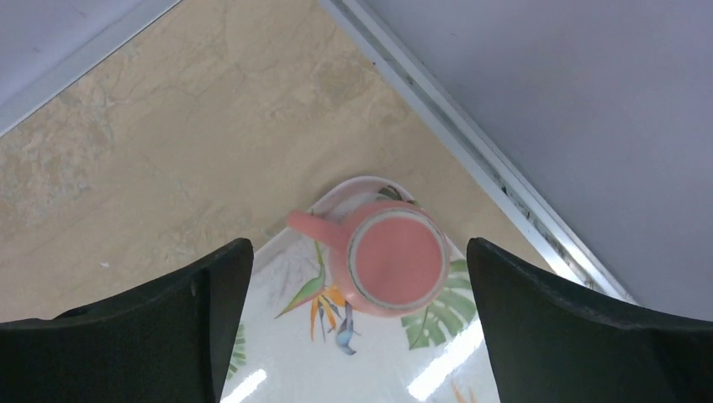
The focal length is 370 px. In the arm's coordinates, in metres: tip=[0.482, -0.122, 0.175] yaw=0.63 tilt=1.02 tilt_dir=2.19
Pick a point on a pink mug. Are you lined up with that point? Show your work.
Pink mug: pixel (387, 245)
Going straight down, the gripper lands at: (359, 247)
Error right in the picture ≈ 0.016 m
Error up in the picture ≈ 0.001 m
Picture right, in the arm's axes = (cos(yaw), sin(yaw)) = (cos(0.63), sin(0.63)) = (0.808, 0.589)
Picture up, in the arm's axes = (-sin(yaw), cos(yaw)) = (-0.589, 0.808)
Move = error right × picture right + error up × picture up = 0.016 × (0.808, 0.589) + 0.001 × (-0.589, 0.808) = (0.012, 0.010) m
Goal = tip + move = (0.482, -0.122) + (0.012, 0.010) = (0.494, -0.112) m
Distance to move = √(0.012² + 0.010²) = 0.016 m
Lined up (within 0.02 m)? 0.016 < 0.02, so yes
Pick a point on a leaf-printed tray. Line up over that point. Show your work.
Leaf-printed tray: pixel (320, 353)
Going straight down, the gripper lands at: (359, 247)
Error right in the picture ≈ -0.032 m
Error up in the picture ≈ -0.083 m
Picture right, in the arm's axes = (cos(yaw), sin(yaw)) = (cos(0.63), sin(0.63)) = (0.808, 0.589)
Picture up, in the arm's axes = (-sin(yaw), cos(yaw)) = (-0.589, 0.808)
Move = error right × picture right + error up × picture up = -0.032 × (0.808, 0.589) + (-0.083) × (-0.589, 0.808) = (0.023, -0.086) m
Goal = tip + move = (0.482, -0.122) + (0.023, -0.086) = (0.505, -0.208) m
Distance to move = √(0.023² + (-0.086)²) = 0.089 m
Already lined up (within 0.02 m)? 0.089 ≥ 0.02, so no
